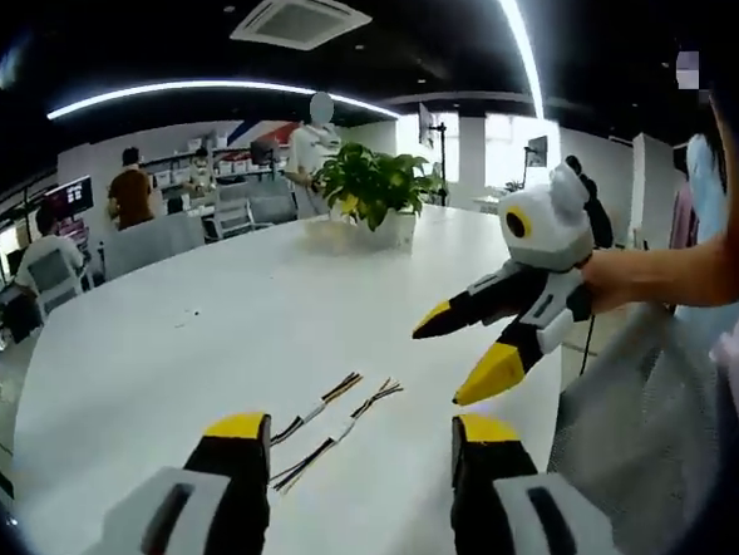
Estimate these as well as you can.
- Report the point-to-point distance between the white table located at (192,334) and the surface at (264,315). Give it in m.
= 0.138
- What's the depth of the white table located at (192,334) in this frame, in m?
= 0.376
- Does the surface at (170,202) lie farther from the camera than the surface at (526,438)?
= yes
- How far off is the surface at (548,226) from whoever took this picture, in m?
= 0.159
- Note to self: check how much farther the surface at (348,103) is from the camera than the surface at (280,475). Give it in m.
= 4.952
